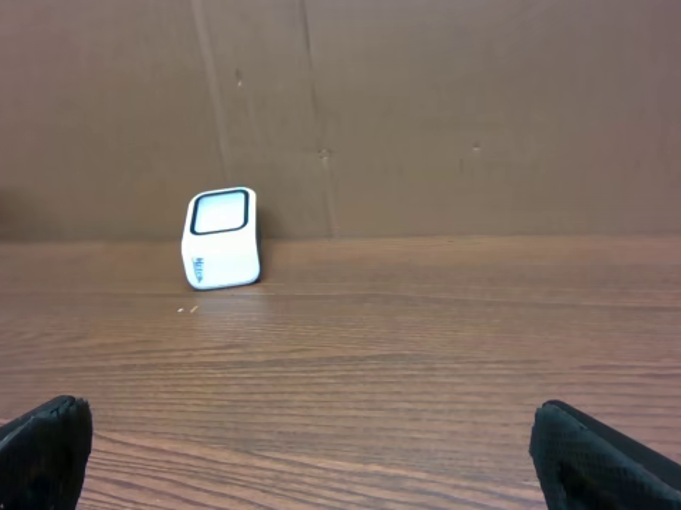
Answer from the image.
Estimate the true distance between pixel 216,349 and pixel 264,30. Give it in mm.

It comes to 384 millimeters.

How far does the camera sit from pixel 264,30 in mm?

Maybe 554 millimeters.

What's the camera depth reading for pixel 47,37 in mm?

Its depth is about 629 millimeters.

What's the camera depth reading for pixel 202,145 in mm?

Looks like 641 millimeters.

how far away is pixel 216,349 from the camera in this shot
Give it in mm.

The camera is 439 millimeters from pixel 216,349.

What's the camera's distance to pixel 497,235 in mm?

605 millimeters, roughly.

